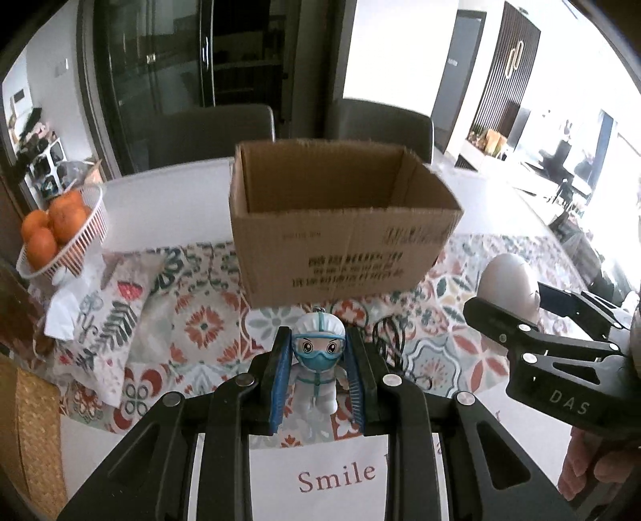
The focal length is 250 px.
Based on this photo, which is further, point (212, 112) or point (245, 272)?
point (212, 112)

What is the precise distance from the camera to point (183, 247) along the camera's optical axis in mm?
352

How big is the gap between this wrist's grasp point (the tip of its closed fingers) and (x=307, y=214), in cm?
10.1

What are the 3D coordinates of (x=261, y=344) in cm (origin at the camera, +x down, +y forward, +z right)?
(8.4, 27.6, -6.6)

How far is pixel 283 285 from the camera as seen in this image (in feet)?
0.87

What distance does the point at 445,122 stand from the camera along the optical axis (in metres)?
2.47

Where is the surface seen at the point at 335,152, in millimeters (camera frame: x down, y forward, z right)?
(-157, 294, 23)

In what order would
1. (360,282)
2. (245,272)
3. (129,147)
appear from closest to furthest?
(245,272) → (360,282) → (129,147)

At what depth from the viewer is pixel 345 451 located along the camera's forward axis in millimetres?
208

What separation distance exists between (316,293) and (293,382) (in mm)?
183

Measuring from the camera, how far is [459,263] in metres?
0.39

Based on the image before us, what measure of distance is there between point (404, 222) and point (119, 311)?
1.097ft

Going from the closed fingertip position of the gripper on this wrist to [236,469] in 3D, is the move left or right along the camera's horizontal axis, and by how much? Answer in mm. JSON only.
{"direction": "left", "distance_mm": 19}

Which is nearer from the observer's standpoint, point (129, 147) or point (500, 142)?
point (129, 147)

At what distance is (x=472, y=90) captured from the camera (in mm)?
1732

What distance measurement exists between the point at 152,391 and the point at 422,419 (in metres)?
0.30

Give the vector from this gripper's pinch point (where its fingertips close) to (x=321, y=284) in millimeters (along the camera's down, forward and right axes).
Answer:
(-22, 147, 4)

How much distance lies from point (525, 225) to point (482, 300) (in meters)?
0.67

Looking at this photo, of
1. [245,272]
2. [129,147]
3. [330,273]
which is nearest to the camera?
[245,272]

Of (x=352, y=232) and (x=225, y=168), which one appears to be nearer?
(x=352, y=232)

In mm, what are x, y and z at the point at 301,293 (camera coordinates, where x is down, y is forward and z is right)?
(24, 285, -19)

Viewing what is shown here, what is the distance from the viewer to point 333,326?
0.11 metres

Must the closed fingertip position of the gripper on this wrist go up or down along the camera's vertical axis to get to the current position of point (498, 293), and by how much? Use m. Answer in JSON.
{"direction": "up", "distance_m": 0.022}

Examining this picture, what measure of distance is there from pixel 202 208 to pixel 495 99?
303.2cm

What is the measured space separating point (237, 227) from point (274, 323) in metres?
0.14

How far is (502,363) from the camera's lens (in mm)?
275

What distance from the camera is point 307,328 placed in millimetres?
108
